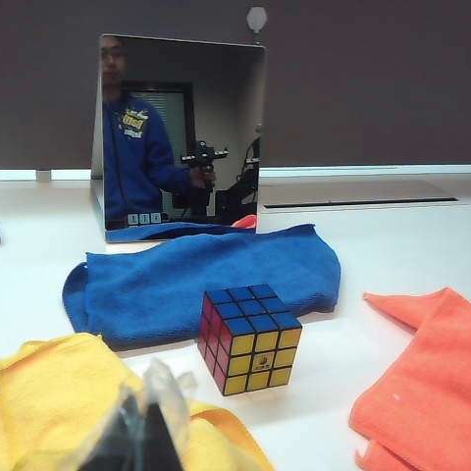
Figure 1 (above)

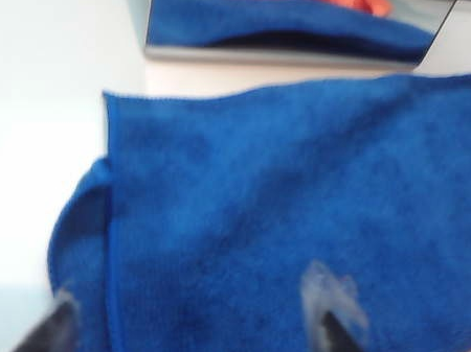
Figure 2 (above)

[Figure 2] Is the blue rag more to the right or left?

Right.

